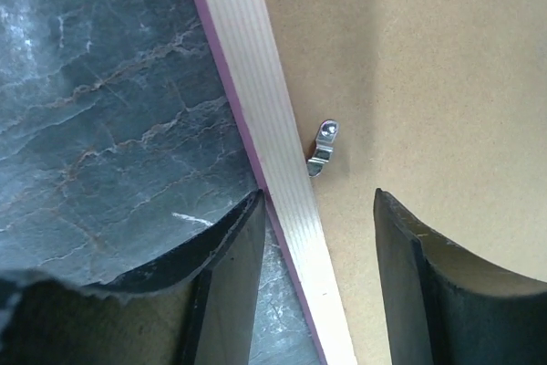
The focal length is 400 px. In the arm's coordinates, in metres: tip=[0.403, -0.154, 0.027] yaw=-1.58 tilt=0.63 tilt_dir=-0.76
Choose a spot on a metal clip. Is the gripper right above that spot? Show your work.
Metal clip: pixel (323, 148)
Where the gripper would land: (308, 186)
Error right in the image: about 0.007 m
Error up in the image: about 0.015 m
Image right, in the arm's axes = (cos(yaw), sin(yaw)) = (cos(-1.58), sin(-1.58)) = (-0.009, -1.000)
Image up, in the arm's axes = (-sin(yaw), cos(yaw)) = (1.000, -0.009)
Move = error right * image right + error up * image up = 0.007 * (-0.009, -1.000) + 0.015 * (1.000, -0.009) = (0.015, -0.007) m
Target = tip + move = (0.403, -0.154) + (0.015, -0.007) = (0.418, -0.161) m
Distance to move = sqrt(0.015^2 + (-0.007)^2) = 0.017 m
Lined up (within 0.02 m)? 0.017 < 0.02, so yes
